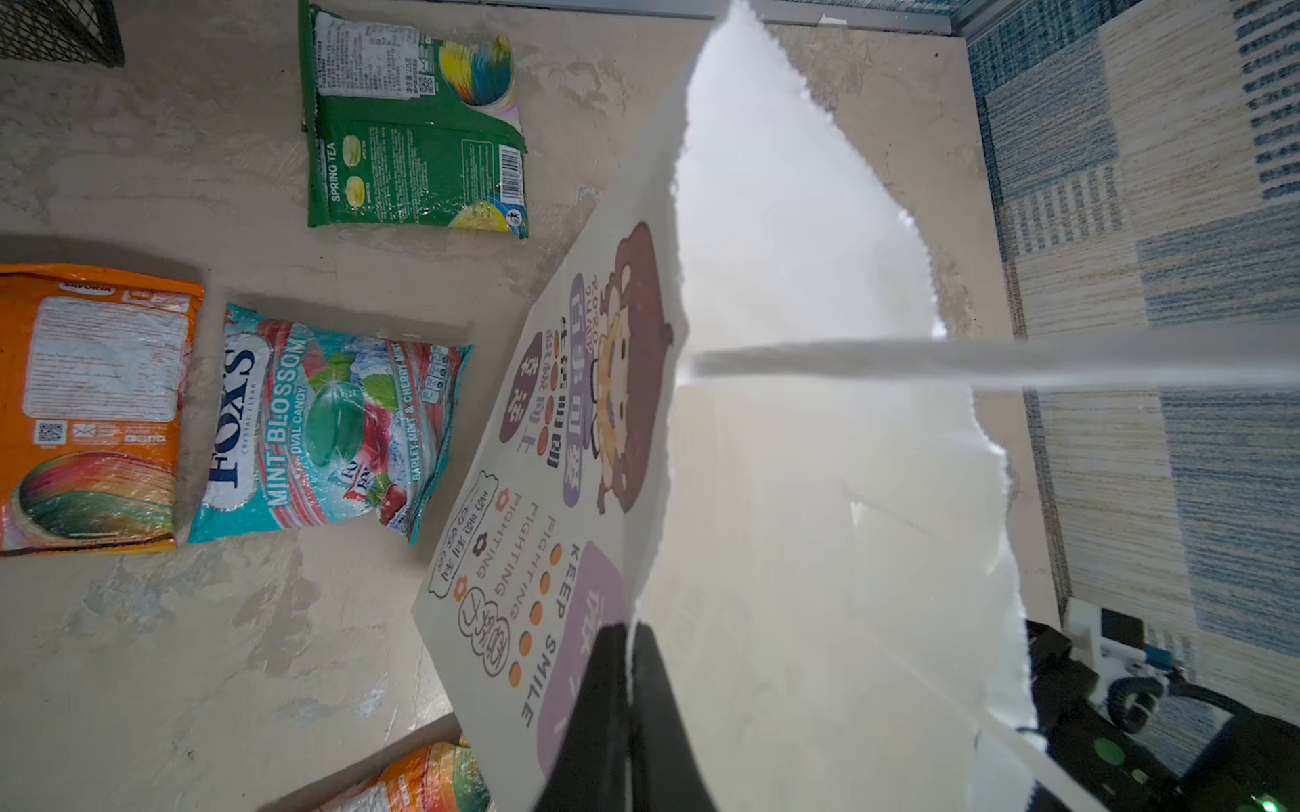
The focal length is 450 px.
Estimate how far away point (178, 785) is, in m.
0.278
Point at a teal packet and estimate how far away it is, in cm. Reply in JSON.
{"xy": [331, 441], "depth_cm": 27.3}
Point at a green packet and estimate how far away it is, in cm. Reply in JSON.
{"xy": [417, 147], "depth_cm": 30.8}
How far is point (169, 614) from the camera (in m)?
0.280
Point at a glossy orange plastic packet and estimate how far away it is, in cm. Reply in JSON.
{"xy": [97, 328], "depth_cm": 25.5}
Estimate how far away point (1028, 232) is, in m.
0.570
